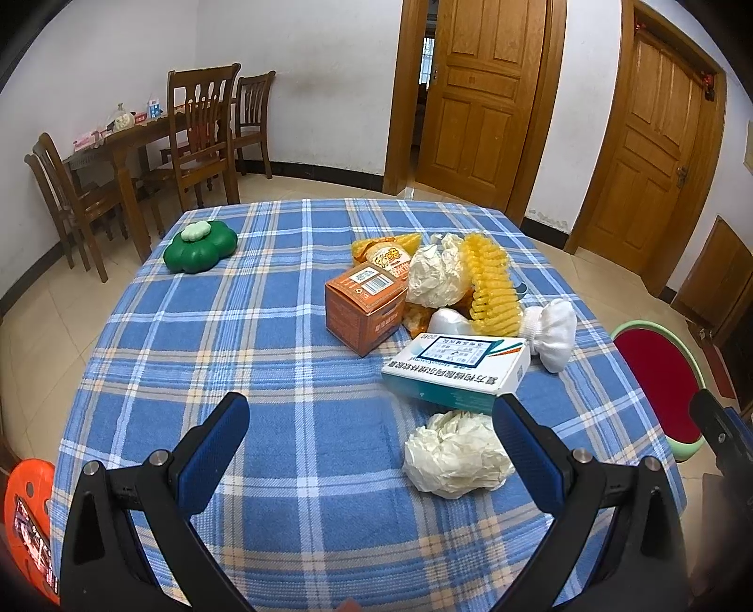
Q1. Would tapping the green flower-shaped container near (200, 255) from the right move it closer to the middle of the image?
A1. no

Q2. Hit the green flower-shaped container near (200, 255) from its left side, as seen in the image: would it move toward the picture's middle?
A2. yes

